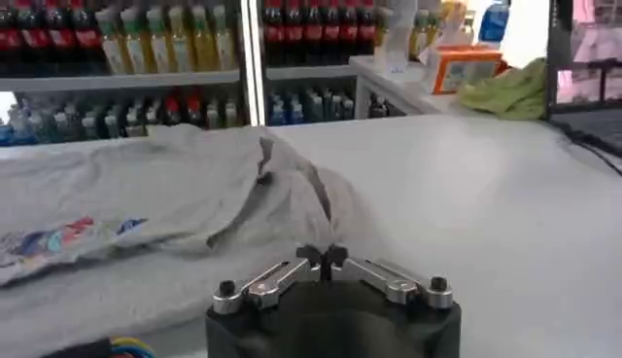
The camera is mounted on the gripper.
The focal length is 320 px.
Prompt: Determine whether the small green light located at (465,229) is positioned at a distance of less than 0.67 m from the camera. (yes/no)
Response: I don't see a small green light.

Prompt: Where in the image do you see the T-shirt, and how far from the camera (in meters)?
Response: (146,196), 0.334 m

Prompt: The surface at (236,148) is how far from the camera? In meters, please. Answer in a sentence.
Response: The surface at (236,148) sits about 0.407 m away.

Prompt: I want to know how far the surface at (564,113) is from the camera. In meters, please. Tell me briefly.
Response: Depth: 0.568 m.

